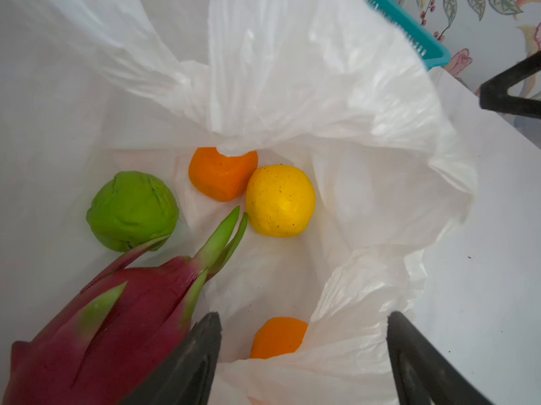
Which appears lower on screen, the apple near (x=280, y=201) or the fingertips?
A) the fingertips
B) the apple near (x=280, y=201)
A
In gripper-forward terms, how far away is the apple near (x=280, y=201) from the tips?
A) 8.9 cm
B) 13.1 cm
B
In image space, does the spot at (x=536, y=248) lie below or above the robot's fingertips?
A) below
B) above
B
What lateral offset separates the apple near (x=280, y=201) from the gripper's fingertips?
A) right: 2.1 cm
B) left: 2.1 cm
B
